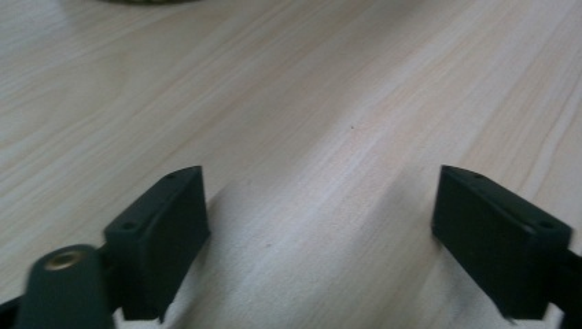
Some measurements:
<question>Give me the range from the camera to the spot at pixel (157, 187).</question>
<answer>0.076 m.</answer>
<question>Which object has the greater depth, the spot at pixel (265, 222) or the spot at pixel (129, 307)?</question>
<answer>The spot at pixel (265, 222).</answer>
<question>The spot at pixel (470, 178) or the spot at pixel (301, 177), which one's closer?</question>
<answer>The spot at pixel (470, 178).</answer>
<question>Depth of the spot at pixel (195, 51) from the viewer?</question>
<answer>0.146 m.</answer>
<question>Find the real distance, not the image one, between the spot at pixel (195, 51) and the spot at pixel (28, 129).</question>
<answer>0.078 m.</answer>
